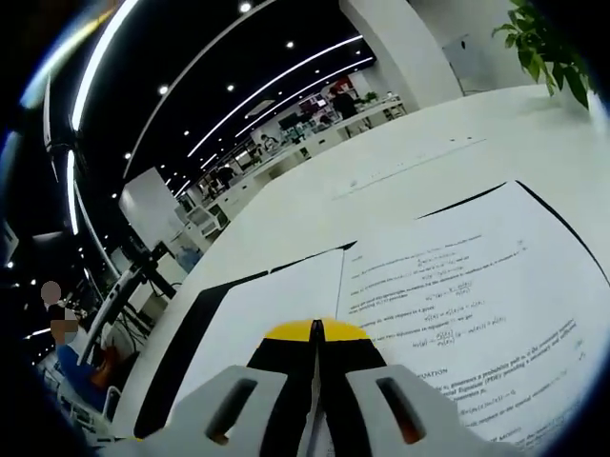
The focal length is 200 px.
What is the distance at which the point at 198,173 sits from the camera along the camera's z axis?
5.273m

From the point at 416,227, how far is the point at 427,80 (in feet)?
8.792

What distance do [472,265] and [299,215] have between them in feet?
0.955

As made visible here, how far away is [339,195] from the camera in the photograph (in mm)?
333

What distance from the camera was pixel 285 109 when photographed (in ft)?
17.900

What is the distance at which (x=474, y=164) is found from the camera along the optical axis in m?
0.184

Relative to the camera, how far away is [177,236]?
11.238 ft

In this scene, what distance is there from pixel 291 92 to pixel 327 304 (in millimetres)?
6761

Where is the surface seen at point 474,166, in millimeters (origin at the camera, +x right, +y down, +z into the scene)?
(202, -85, 182)

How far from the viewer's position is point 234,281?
0.939 ft

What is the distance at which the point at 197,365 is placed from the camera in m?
0.163

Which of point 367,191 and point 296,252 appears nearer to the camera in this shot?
point 296,252

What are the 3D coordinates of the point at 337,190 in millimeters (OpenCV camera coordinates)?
(44, -76, 353)

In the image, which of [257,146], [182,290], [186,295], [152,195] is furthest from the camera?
[257,146]

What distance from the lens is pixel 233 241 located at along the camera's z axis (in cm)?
47.6

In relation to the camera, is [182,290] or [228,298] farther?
[182,290]

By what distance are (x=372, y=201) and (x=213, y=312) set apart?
26.6 cm

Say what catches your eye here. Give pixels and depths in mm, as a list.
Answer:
- printed page [477,286]: 84 mm
